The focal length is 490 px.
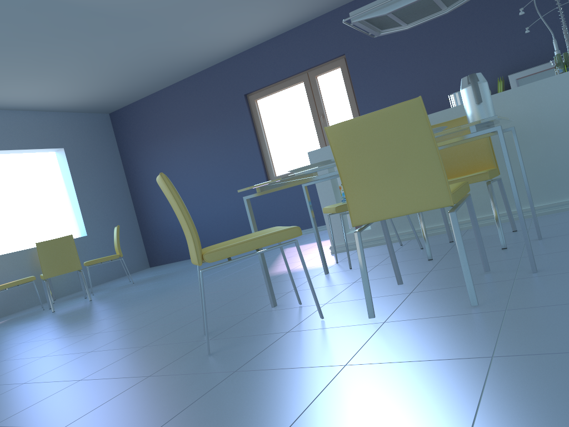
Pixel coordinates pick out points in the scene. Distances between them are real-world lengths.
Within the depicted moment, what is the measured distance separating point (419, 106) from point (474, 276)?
79cm

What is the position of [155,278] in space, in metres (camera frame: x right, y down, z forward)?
(-1.46, 0.74, 5.58)

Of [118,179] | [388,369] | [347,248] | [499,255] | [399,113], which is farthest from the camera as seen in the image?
[118,179]

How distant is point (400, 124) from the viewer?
1.61 meters

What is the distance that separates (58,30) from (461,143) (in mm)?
3797

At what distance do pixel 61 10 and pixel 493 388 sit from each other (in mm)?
4382

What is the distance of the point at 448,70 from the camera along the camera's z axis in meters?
5.24

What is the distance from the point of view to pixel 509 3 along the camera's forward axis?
4875 millimetres

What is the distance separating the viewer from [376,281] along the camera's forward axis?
2365mm

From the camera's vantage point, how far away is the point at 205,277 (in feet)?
14.5

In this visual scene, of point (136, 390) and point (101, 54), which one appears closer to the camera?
point (136, 390)

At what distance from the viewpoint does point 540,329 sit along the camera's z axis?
1.26 metres

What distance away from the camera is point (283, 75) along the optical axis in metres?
6.18

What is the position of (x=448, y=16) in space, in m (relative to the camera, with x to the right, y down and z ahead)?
(1.71, -2.06, 5.16)

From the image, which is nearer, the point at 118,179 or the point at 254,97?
the point at 254,97

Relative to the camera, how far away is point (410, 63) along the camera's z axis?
17.8 ft

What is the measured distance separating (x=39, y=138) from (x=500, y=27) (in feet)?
18.9

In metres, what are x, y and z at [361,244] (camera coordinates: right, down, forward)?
(0.28, 0.11, 1.77)

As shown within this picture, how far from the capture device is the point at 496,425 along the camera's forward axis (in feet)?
2.90

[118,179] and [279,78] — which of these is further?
[118,179]

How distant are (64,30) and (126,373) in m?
3.76

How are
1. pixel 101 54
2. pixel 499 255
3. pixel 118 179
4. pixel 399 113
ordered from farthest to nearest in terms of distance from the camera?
1. pixel 118 179
2. pixel 101 54
3. pixel 499 255
4. pixel 399 113

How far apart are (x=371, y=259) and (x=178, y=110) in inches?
190
